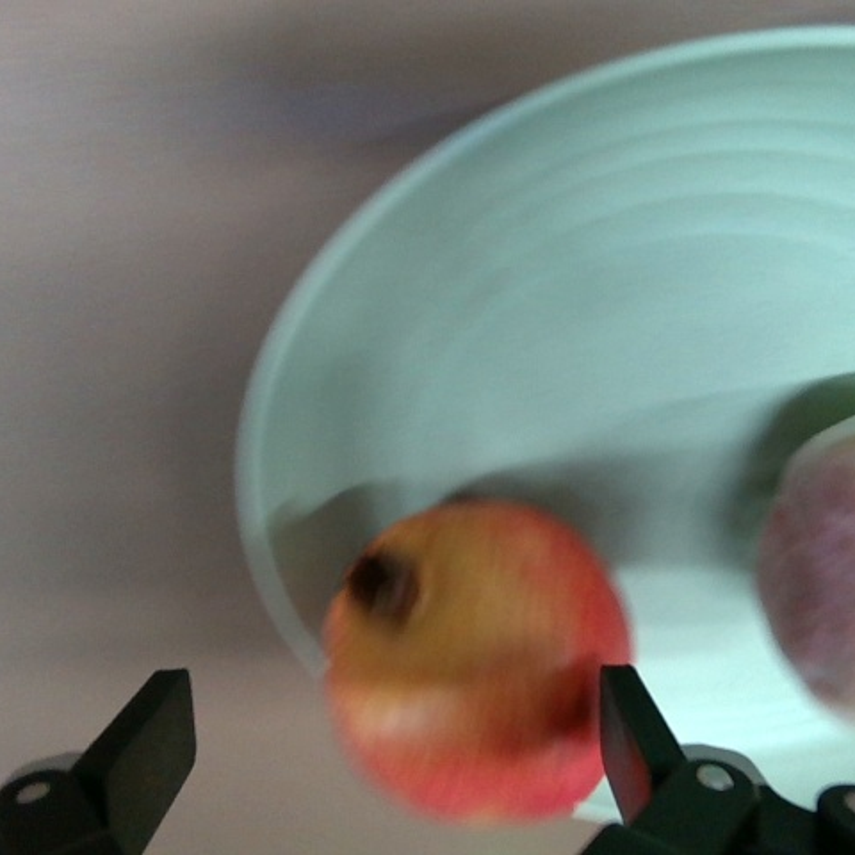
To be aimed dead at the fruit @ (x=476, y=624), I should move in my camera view up.
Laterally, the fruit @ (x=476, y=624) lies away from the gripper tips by 18 millimetres right.
